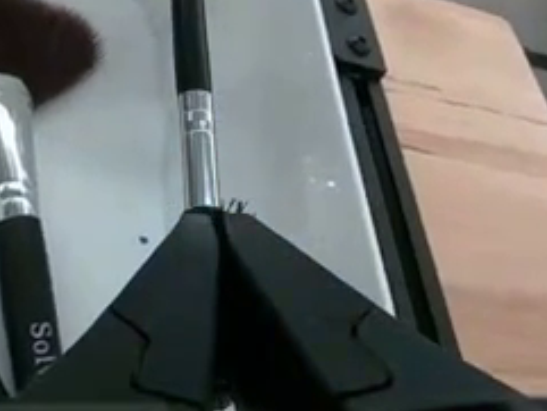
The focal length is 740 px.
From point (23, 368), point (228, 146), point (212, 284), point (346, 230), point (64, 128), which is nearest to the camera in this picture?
point (212, 284)

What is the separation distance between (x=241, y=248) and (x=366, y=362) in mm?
29

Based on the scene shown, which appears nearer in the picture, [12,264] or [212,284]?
[212,284]

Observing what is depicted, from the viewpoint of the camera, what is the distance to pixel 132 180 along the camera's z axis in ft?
0.708

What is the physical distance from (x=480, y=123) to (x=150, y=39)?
0.478 ft

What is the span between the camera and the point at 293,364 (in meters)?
0.072

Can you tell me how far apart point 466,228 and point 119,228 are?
0.437ft

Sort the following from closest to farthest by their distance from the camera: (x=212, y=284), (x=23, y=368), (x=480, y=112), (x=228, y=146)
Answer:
1. (x=212, y=284)
2. (x=23, y=368)
3. (x=228, y=146)
4. (x=480, y=112)

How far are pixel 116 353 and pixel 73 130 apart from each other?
0.520ft

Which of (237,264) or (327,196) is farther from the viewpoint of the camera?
(327,196)

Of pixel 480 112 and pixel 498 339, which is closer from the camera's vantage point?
pixel 498 339

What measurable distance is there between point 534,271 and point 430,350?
0.229 meters

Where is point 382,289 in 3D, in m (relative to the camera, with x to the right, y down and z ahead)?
(0.018, 0.014, 0.132)

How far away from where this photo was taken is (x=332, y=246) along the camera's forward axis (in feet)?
0.476

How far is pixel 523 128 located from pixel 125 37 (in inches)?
7.05

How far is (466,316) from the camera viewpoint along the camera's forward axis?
25.6 cm

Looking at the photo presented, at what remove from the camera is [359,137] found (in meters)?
0.253

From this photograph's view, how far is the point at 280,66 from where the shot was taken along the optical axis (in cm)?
17.6

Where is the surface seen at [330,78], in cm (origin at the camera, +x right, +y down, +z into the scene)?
(1.1, -2.7, 15.8)

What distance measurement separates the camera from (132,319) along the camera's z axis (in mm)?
73

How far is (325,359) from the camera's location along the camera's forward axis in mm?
68

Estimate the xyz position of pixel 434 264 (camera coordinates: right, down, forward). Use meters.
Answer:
(0.049, 0.018, 0.246)

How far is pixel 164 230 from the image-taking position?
8.37 inches
